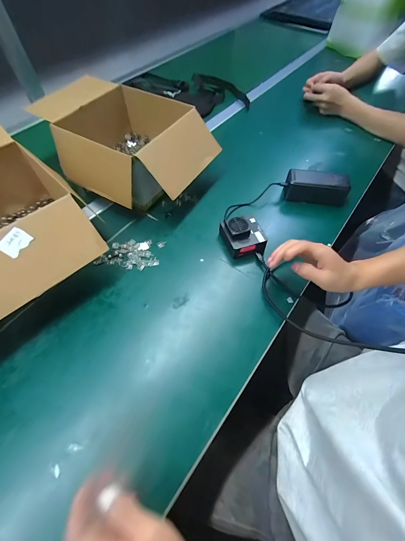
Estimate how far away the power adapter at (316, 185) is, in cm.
57.9
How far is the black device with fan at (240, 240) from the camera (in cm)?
50.2
